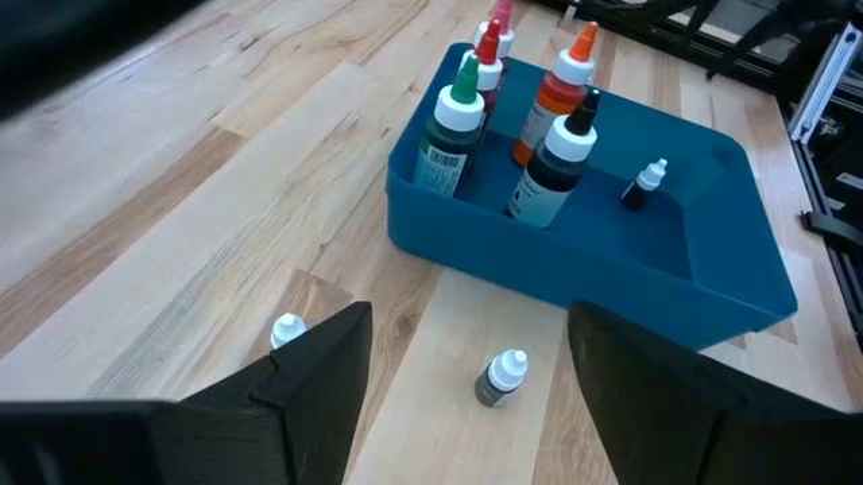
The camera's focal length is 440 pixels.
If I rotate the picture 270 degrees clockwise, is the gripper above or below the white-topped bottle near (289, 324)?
above
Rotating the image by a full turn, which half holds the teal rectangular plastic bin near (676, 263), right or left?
right
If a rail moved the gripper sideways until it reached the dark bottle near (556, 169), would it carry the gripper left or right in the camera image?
right
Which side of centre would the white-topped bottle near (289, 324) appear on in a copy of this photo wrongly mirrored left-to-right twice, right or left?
left
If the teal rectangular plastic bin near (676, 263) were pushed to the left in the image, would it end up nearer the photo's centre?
yes
